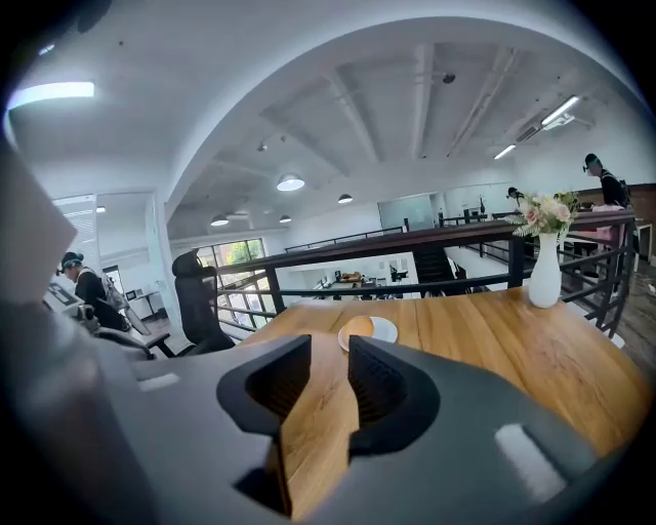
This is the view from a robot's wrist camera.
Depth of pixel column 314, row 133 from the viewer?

3157 millimeters

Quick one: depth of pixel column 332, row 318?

508 millimeters

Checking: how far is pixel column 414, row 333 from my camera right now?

336 millimeters

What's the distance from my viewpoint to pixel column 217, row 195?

4358 millimeters

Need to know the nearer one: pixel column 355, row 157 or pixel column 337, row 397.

pixel column 337, row 397

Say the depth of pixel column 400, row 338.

336 millimeters

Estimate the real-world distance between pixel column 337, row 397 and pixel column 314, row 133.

4468 millimeters

